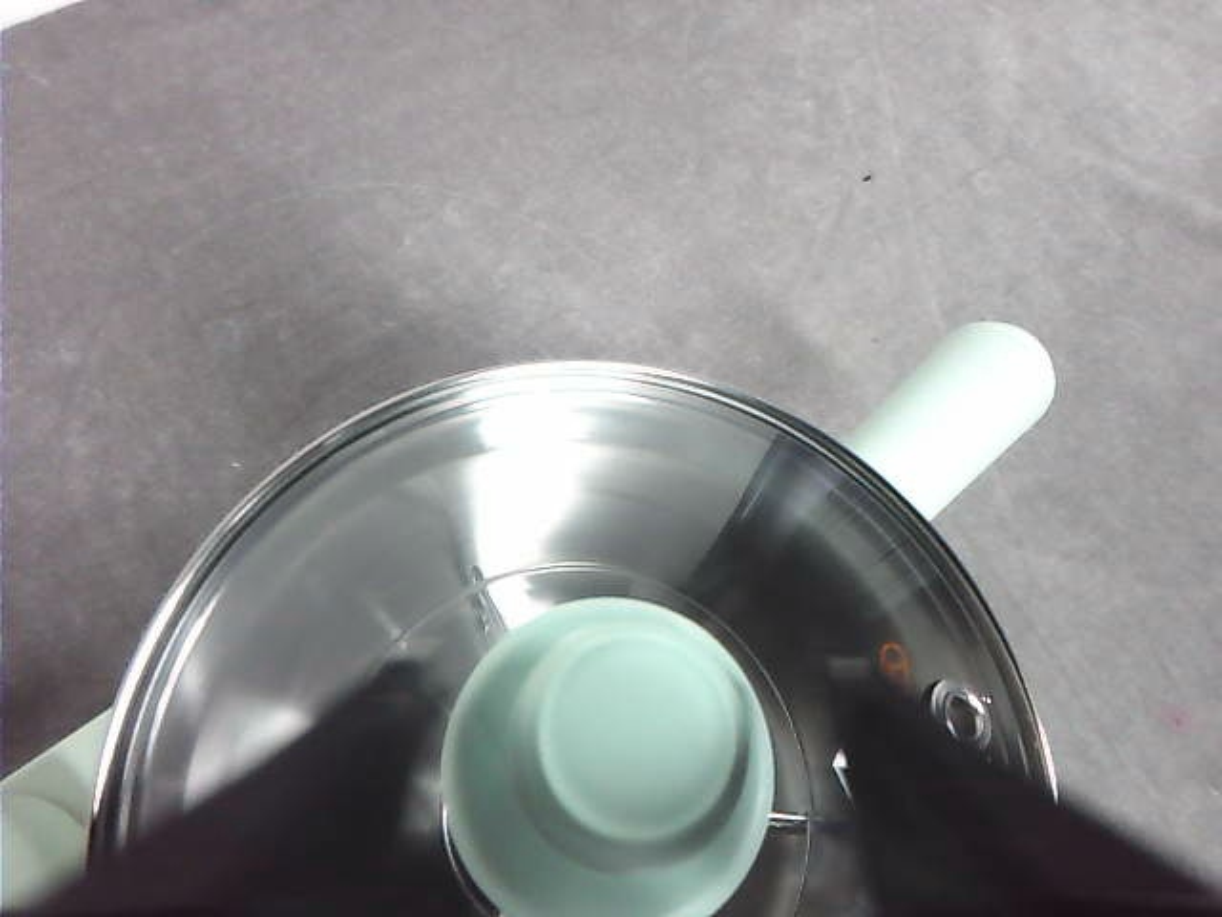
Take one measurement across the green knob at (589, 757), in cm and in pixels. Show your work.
Physical size ≈ 4.4 cm
Endpoints: (442, 757), (774, 757)
Size in the image = 774 − 442 = 332 px
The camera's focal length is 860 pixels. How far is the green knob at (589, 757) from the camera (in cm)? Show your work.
Depth = focal length × physical size ÷ size in the image = 860 × 4.4 ÷ 332 = 11.4 cm
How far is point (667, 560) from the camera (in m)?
0.175
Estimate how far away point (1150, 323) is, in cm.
39.0
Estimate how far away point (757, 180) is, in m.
0.399
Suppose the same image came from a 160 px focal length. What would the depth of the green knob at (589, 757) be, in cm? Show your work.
Depth = focal length × physical size ÷ size in the image = 160 × 4.4 ÷ 332 = 2.1 cm
